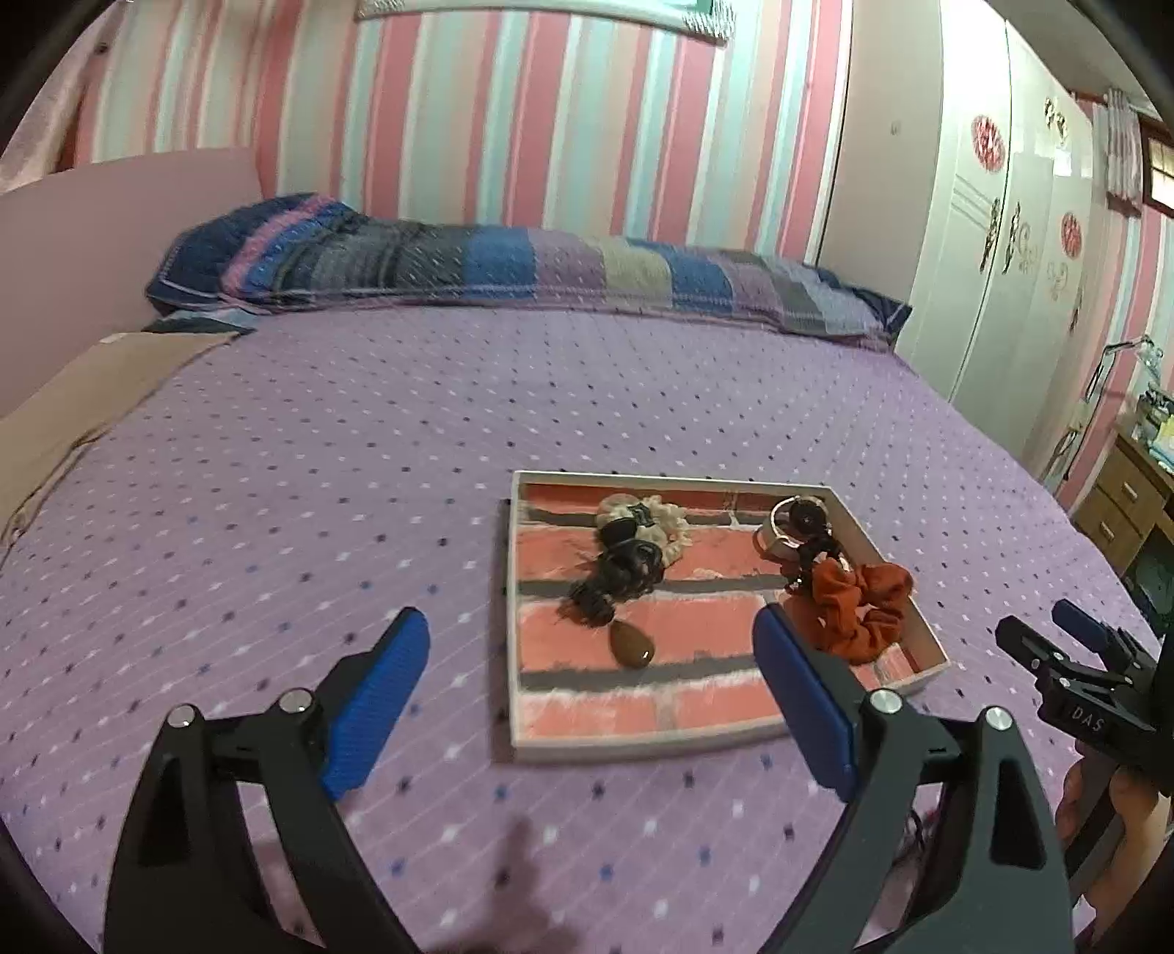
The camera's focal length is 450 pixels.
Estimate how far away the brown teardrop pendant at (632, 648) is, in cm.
30.0
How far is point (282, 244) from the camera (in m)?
0.890
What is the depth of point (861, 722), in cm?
6.4
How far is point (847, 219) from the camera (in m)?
1.313
